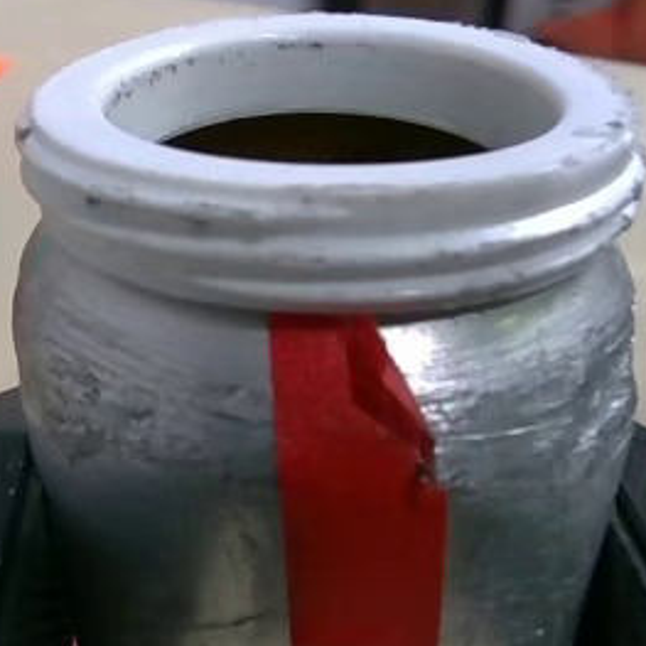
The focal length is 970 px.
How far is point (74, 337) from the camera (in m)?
0.06
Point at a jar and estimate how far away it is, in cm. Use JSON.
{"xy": [325, 359], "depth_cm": 5.6}
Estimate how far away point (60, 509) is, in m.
0.07
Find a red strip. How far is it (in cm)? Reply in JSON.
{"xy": [362, 499], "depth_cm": 5.8}
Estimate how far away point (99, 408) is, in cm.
6.2
